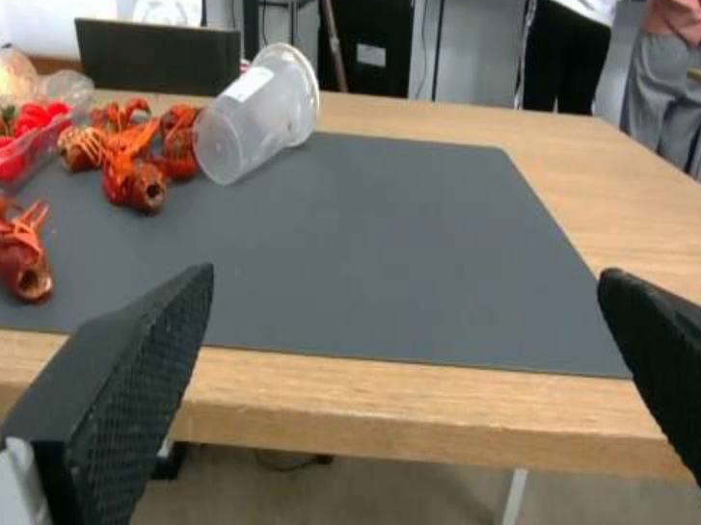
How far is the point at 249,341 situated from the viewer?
0.263 m

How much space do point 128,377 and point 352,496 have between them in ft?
3.732

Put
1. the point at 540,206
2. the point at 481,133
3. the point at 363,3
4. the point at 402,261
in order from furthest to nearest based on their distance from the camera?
1. the point at 363,3
2. the point at 481,133
3. the point at 540,206
4. the point at 402,261

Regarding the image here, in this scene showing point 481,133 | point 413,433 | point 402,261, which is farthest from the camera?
point 481,133

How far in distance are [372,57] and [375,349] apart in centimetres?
256.6

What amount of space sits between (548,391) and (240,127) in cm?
31.2

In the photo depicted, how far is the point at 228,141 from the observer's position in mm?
430

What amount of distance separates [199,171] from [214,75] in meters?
0.311

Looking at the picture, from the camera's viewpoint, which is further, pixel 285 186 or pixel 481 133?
pixel 481 133

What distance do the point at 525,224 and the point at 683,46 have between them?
6.300ft

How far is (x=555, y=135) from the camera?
673mm

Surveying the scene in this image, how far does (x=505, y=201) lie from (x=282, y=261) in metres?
0.233

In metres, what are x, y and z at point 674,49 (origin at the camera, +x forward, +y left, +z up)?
(1.808, -1.294, 0.639)

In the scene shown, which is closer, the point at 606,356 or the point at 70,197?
the point at 606,356

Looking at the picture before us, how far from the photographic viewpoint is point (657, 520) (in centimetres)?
110.8

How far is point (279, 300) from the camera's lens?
0.974 feet

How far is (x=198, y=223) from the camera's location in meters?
0.377

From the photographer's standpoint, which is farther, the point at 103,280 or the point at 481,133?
the point at 481,133

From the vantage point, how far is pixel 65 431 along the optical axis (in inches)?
2.47

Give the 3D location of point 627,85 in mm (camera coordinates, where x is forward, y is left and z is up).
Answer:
(1971, -1198, 576)

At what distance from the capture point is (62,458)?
0.202 feet

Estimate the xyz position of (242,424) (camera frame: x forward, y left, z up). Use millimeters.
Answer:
(225, 51, -58)

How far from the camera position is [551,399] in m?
0.238
